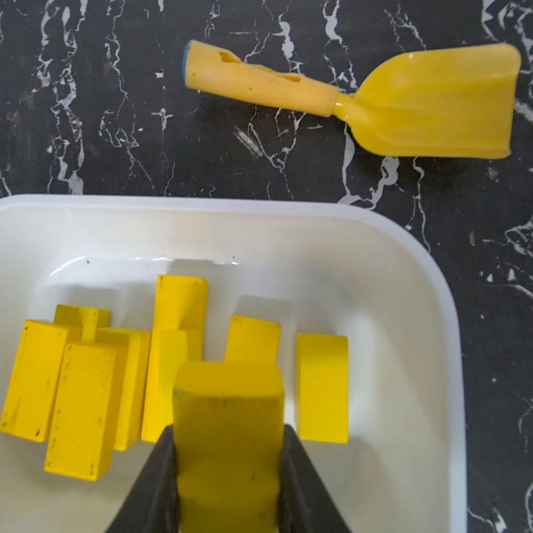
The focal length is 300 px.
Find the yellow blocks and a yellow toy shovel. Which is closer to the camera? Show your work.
Yellow blocks: at (81, 405), depth ≈ 15.2 cm
Yellow toy shovel: at (418, 101), depth ≈ 19.0 cm
Comparison: 15.2 < 19.0
Closer: yellow blocks
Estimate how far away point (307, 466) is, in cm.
7.5
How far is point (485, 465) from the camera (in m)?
0.167
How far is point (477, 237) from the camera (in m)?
0.185
